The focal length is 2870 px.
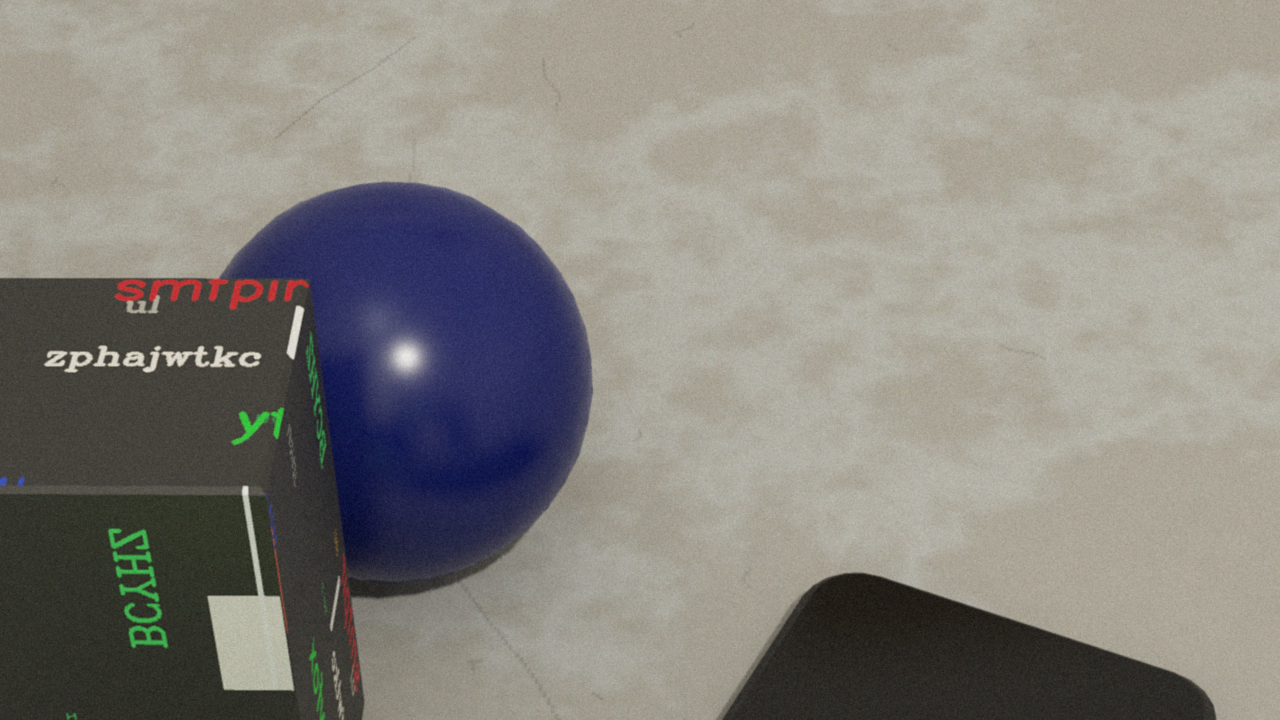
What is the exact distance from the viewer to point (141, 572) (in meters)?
0.385

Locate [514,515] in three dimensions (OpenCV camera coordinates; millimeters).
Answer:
(-20, 25, 463)

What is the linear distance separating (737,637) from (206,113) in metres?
0.188

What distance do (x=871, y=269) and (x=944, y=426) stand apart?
0.047 m

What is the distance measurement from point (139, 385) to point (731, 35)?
25.0 cm

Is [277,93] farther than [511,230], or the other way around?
[277,93]

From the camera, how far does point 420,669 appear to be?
0.473 meters

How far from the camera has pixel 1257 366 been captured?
0.526 meters

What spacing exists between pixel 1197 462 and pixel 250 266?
0.560 ft

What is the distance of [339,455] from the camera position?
17.59 inches

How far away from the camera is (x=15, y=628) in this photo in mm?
393

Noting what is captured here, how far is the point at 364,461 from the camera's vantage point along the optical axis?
0.447 metres

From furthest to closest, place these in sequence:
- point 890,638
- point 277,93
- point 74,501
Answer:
point 277,93 → point 890,638 → point 74,501

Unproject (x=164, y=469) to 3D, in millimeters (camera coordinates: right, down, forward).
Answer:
(-63, 14, 379)

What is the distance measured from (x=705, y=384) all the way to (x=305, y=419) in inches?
5.26

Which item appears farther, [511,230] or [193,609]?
[511,230]

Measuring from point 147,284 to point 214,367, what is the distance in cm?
2.2

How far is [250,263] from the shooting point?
461 millimetres

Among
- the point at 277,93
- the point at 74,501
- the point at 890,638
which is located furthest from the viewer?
the point at 277,93

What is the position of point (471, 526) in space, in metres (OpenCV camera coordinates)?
(-0.027, 0.027, 0.458)

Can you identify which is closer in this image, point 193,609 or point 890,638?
point 193,609

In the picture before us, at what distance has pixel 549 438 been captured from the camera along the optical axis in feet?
1.509

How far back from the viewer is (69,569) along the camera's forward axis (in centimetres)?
38.6
